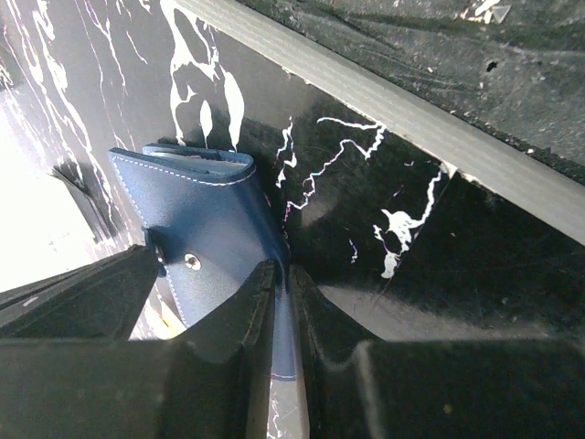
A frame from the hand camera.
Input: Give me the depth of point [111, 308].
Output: About 15.0 centimeters from the camera.
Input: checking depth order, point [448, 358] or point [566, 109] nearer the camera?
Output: Point [448, 358] is closer to the camera.
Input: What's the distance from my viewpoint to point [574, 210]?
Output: It's about 7.4 centimeters away.
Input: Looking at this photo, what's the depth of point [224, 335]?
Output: Point [224, 335] sits about 7.9 centimeters away.
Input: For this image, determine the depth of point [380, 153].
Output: It's about 9.4 centimeters away.
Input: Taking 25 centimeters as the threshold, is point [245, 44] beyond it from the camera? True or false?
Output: false
